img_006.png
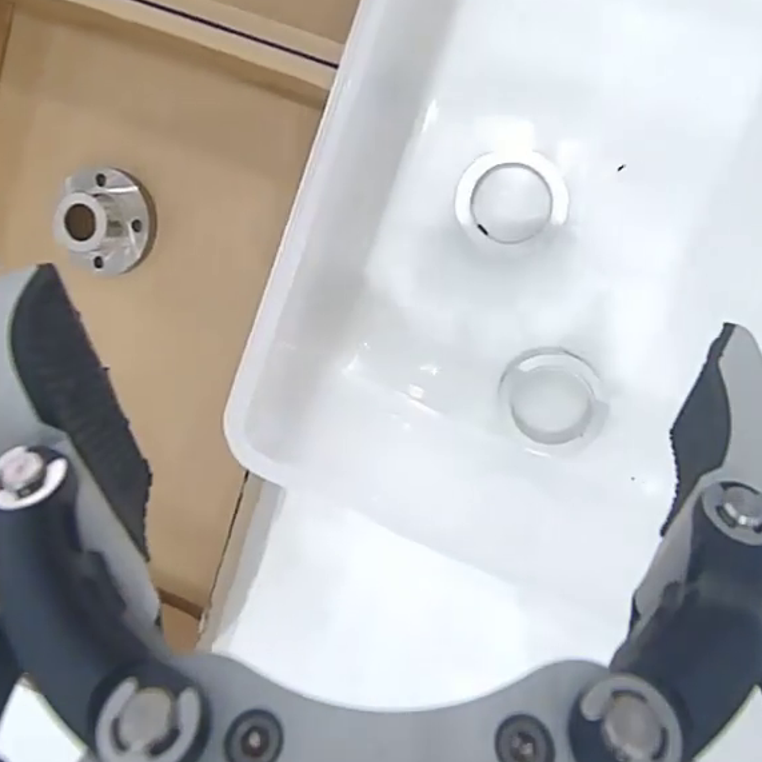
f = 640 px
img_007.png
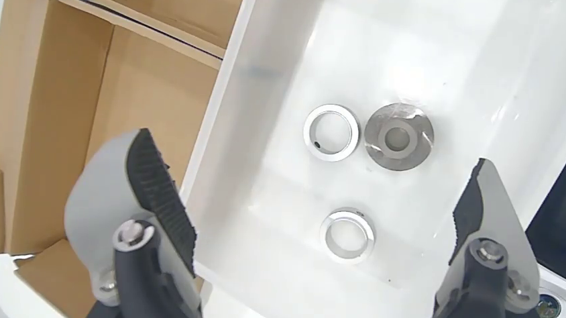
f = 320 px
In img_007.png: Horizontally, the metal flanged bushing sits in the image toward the right.
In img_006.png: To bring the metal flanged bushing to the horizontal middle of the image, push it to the right.
